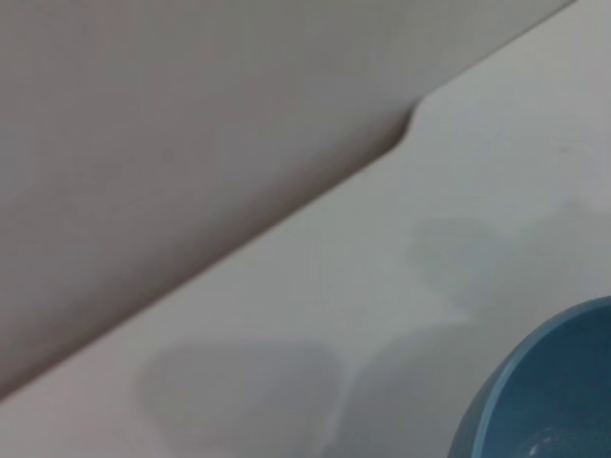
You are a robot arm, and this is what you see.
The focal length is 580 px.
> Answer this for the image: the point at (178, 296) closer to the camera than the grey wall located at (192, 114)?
No.
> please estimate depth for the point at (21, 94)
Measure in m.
0.225 m from the camera.
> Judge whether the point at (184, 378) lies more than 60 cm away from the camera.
No.
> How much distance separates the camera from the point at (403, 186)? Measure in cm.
Its depth is about 39.2 cm.
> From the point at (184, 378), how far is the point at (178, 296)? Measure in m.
approx 0.052 m
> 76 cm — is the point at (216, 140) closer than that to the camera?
Yes.
